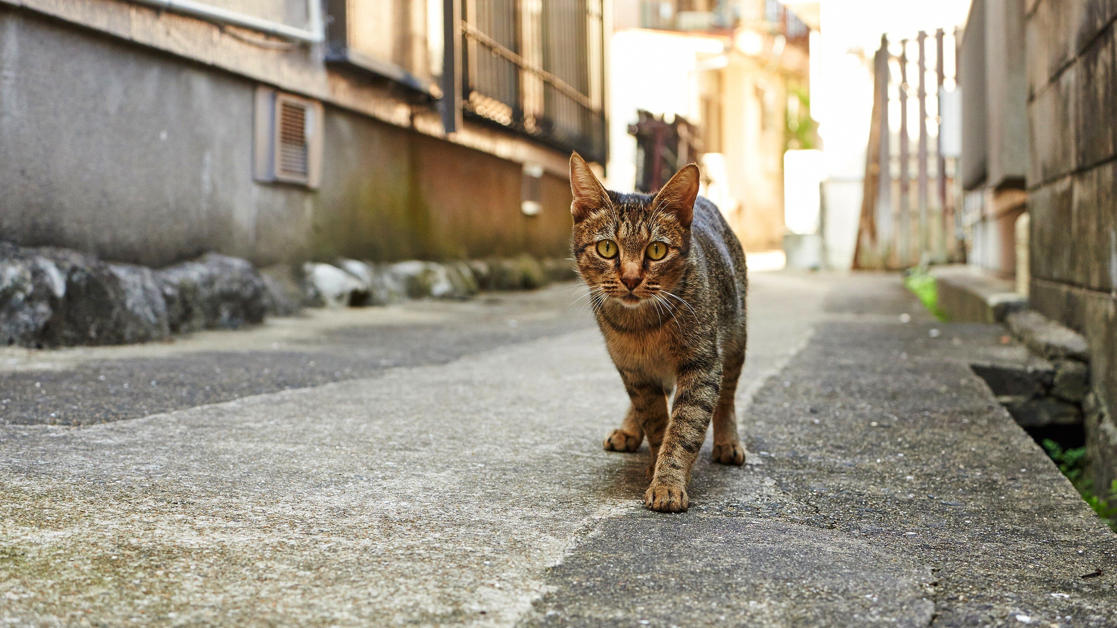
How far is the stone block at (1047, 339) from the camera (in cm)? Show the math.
Edges: (1006, 317), (1089, 358)
Real span ≈ 41.3 cm
Apparent span = √((1089 − 1006)² + (358 − 317)²) = 93 px
Focal length ≈ 950 px
Distance from the camera = focal length × real span ÷ apparent span = 950 × 41.3 ÷ 93 = 421.9 cm
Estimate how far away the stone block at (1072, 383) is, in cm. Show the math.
Edges: (1070, 359), (1070, 402)
Real span ≈ 17.5 cm
Apparent span = 402 − 359 = 43 px
Distance from the camera = focal length × real span ÷ apparent span = 950 × 17.5 ÷ 43 = 386.6 cm
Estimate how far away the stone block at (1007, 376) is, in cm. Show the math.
Edges: (975, 373), (1054, 370)
Real span ≈ 33.3 cm
Apparent span = √((1054 − 975)² + (373 − 370)²) = 79 px
Distance from the camera = focal length × real span ÷ apparent span = 950 × 33.3 ÷ 79 = 400.4 cm
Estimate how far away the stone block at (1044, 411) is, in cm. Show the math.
Edges: (996, 396), (1082, 421)
Real span ≈ 36.9 cm
Apparent span = √((1082 − 996)² + (421 − 396)²) = 90 px
Distance from the camera = focal length × real span ÷ apparent span = 950 × 36.9 ÷ 90 = 389.5 cm
